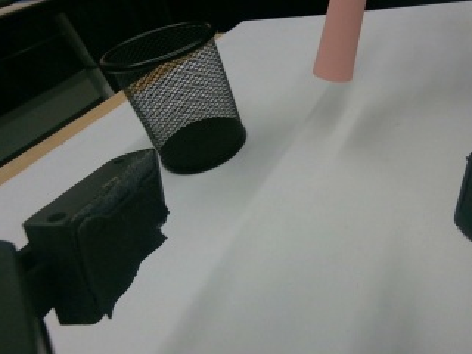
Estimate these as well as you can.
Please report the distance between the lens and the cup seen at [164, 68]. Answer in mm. 221 millimeters
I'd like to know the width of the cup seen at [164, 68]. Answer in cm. 7.7 centimeters
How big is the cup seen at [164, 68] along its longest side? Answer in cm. 12.5 centimeters
